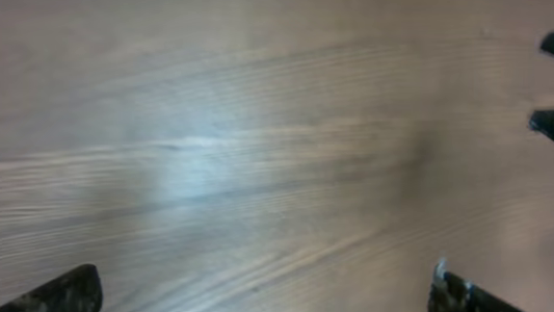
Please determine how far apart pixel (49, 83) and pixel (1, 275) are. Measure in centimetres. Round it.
20
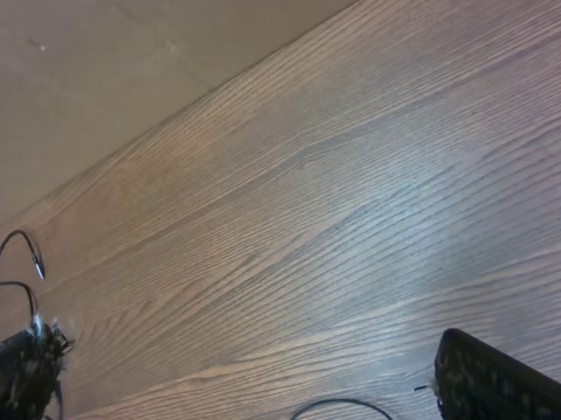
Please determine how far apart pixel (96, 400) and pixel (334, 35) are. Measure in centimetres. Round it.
65
